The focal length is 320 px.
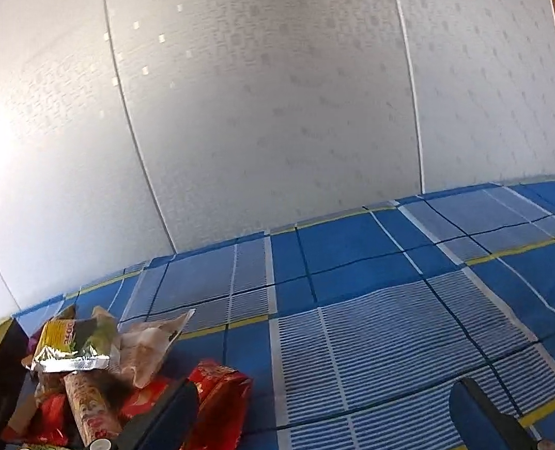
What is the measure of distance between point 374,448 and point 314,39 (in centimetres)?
44.5

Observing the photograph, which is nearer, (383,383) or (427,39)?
(383,383)

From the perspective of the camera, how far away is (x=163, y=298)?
12.98 inches

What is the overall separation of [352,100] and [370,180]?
0.400 ft

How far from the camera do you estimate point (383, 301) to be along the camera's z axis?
234 mm

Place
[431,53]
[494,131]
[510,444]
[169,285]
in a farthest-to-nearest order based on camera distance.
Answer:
[494,131]
[431,53]
[169,285]
[510,444]

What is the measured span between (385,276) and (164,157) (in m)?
0.33

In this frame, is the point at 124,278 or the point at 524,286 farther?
the point at 124,278

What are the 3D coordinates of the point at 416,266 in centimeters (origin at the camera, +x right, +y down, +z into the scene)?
(12.5, 3.5, 26.6)

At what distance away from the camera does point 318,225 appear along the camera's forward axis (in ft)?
1.29

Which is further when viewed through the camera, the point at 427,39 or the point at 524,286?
the point at 427,39

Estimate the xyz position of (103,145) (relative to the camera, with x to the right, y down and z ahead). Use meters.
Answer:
(-0.252, -0.125, 0.403)

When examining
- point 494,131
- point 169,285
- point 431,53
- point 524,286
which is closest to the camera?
point 524,286

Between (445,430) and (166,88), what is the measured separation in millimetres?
462

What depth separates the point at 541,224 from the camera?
0.892 feet

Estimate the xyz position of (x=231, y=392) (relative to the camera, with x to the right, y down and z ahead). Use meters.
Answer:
(-0.029, 0.096, 0.165)

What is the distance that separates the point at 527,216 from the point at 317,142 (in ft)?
0.96

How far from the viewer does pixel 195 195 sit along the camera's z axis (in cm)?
44.3

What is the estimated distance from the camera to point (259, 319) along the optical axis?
257 mm

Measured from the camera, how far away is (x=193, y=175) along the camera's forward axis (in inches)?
17.02

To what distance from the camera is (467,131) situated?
42.8cm

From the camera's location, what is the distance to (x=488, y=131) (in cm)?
42.8

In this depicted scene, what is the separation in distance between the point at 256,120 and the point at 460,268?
309 mm
